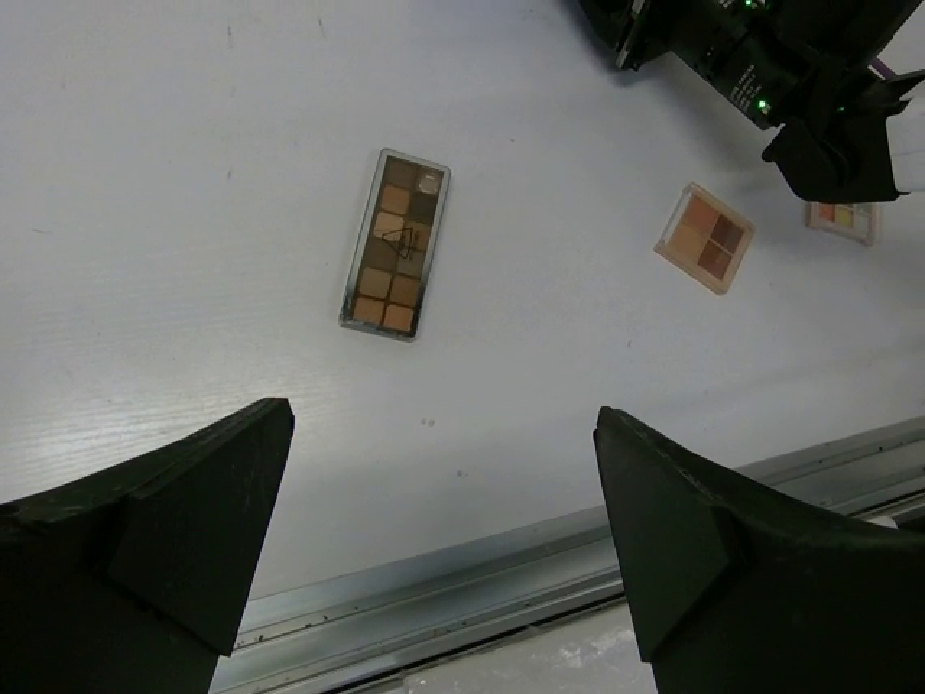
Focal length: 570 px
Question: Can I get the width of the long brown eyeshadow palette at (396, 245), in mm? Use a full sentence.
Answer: Edge to edge, the long brown eyeshadow palette at (396, 245) spans 52 millimetres.

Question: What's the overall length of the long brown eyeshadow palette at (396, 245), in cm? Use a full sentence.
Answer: A ruler laid along the long brown eyeshadow palette at (396, 245) would read about 13.1 centimetres.

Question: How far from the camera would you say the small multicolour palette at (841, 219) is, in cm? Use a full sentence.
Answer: The camera sees the small multicolour palette at (841, 219) at a depth of 49.3 centimetres.

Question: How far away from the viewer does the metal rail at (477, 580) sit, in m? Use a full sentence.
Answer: From the viewpoint of this photo, the metal rail at (477, 580) is 0.375 metres away.

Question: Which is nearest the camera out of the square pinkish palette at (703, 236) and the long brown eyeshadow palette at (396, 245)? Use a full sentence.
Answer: Depth-wise, of the square pinkish palette at (703, 236) and the long brown eyeshadow palette at (396, 245), the nearer is the long brown eyeshadow palette.

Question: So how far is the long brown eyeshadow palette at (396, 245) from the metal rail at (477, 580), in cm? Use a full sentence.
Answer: The distance separating the long brown eyeshadow palette at (396, 245) and the metal rail at (477, 580) is roughly 23.1 centimetres.

